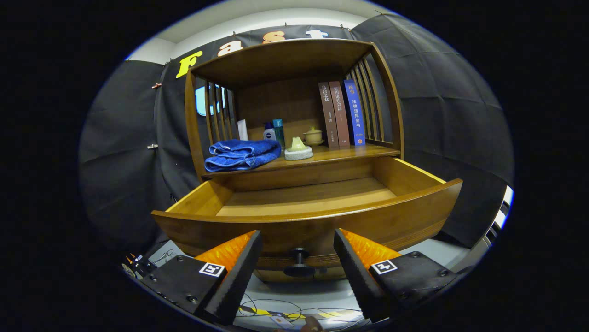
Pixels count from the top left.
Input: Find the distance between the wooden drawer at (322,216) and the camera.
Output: 14.1 cm.
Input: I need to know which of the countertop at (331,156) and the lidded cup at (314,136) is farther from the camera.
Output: The lidded cup.
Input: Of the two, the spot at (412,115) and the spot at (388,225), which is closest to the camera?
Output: The spot at (388,225).
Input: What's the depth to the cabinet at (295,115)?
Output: 62.5 cm.
